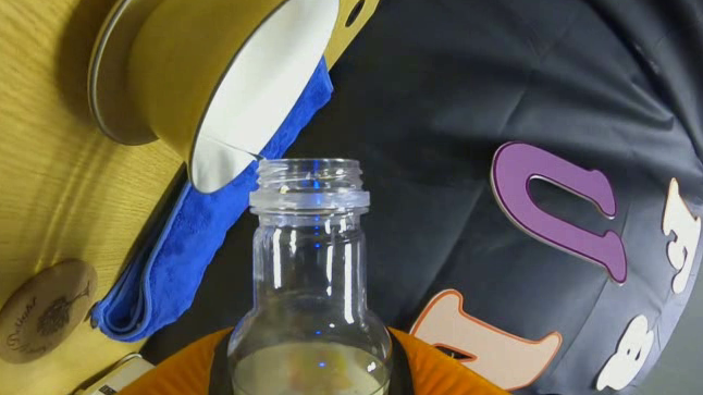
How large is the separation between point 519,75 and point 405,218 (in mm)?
365

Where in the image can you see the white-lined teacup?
(226,71)

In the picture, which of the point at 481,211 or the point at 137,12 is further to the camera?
the point at 481,211

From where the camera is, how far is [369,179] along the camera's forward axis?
523 millimetres

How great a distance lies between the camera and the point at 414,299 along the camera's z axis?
48.2 centimetres

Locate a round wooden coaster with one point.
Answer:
(44, 311)

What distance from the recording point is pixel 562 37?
1.844ft

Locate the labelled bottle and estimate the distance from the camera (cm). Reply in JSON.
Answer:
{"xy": [310, 299], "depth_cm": 9.9}

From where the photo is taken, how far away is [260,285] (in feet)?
0.34

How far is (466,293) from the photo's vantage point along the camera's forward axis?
0.49 meters

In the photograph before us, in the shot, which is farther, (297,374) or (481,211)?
(481,211)

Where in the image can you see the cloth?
(194, 245)

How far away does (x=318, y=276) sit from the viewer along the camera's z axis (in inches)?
3.88

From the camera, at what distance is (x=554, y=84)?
587 mm

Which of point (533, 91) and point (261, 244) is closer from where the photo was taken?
point (261, 244)

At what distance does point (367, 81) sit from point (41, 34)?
55.0cm

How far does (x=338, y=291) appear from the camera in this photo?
0.330 ft

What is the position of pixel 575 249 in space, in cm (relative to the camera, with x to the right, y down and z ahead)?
(40.5, 11.2, 52.6)

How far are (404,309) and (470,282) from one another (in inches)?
4.46

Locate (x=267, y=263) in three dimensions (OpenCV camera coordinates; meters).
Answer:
(-0.025, 0.023, 0.100)

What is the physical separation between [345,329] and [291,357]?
1.9 centimetres
